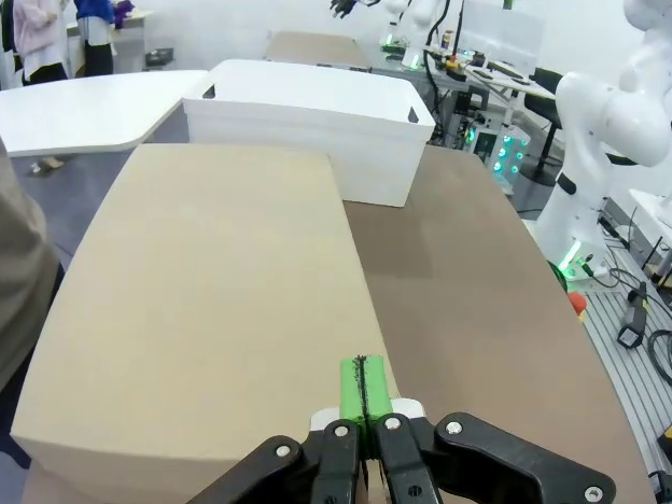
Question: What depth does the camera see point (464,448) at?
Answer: 90 mm

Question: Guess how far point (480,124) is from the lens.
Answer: 2314 mm

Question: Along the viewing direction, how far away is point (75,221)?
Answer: 1724 mm

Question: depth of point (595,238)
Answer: 677 mm

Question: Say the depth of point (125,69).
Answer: 2918 mm

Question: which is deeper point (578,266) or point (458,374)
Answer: point (578,266)

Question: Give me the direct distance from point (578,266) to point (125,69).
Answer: 3678 mm

